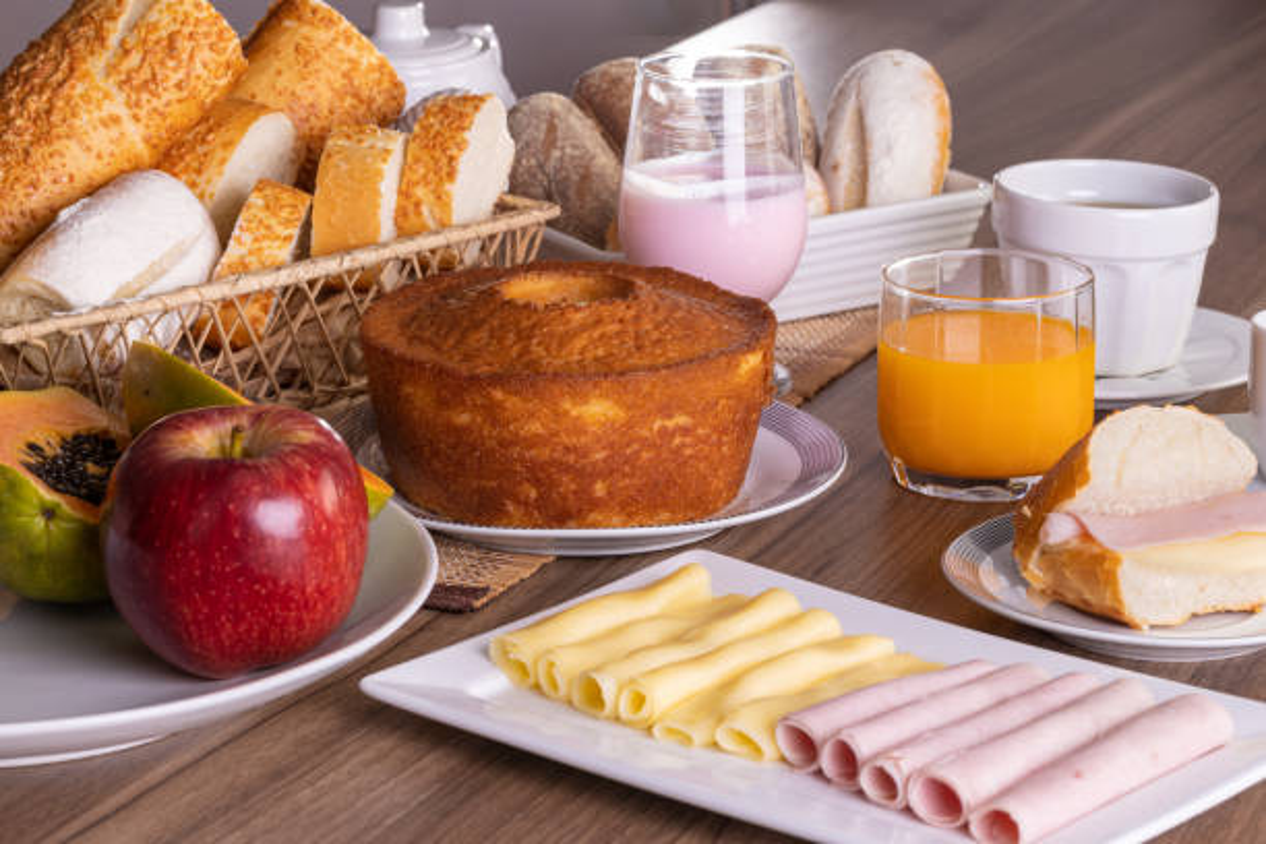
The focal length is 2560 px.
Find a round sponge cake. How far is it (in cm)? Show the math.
Position in the image: (569, 392)
Endpoints: (371, 392), (768, 396)
Size in the image = sqrt((768 - 371)^2 + (396 - 392)^2) = 397 px
Actual size ≈ 14.2 cm
Depth = focal length * actual size / size in the image = 2560 * 14.2 / 397 = 91.6 cm
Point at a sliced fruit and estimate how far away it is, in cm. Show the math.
Position in the image: (191, 392)
Endpoints: (125, 367), (392, 493)
Size in the image = sqrt((392 - 125)^2 + (493 - 367)^2) = 295 px
Actual size ≈ 10.1 cm
Depth = focal length * actual size / size in the image = 2560 * 10.1 / 295 = 87.6 cm
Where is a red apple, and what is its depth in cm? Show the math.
Position in the image: (234, 536)
Endpoints: (156, 652), (315, 416)
Size in the image = sqrt((315 - 156)^2 + (652 - 416)^2) = 285 px
Actual size ≈ 8.8 cm
Depth = focal length * actual size / size in the image = 2560 * 8.8 / 285 = 79.0 cm
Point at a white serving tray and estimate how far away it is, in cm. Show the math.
Position in the image: (851, 245)
Endpoints: (545, 257), (975, 228)
Size in the image = sqrt((975 - 545)^2 + (257 - 228)^2) = 431 px
Actual size ≈ 19.6 cm
Depth = focal length * actual size / size in the image = 2560 * 19.6 / 431 = 116.4 cm
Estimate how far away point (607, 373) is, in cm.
89.6
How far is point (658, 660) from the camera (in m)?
0.792
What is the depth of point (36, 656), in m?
0.829
